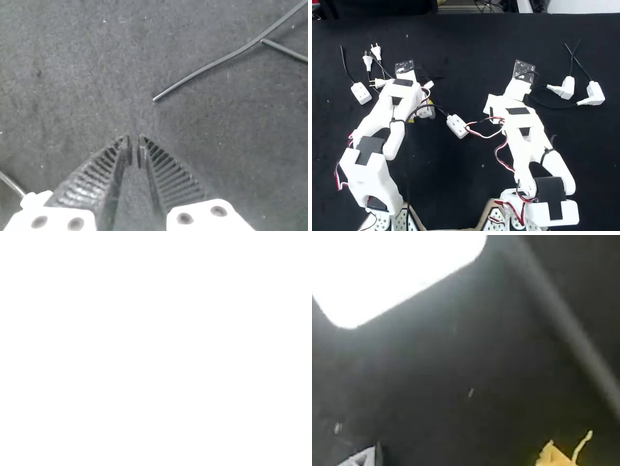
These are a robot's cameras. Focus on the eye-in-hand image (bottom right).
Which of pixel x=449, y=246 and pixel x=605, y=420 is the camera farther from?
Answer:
pixel x=605, y=420
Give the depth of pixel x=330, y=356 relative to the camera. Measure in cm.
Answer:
approx. 10 cm
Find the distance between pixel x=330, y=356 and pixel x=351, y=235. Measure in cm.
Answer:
approx. 3 cm
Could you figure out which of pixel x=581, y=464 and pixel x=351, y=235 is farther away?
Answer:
pixel x=581, y=464
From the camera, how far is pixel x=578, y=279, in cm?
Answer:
approx. 10 cm
